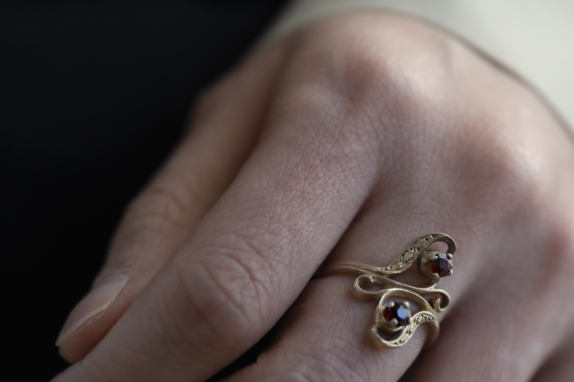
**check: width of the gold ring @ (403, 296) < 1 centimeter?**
no

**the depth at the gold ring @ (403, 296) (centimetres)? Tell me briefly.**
21 centimeters from the camera.

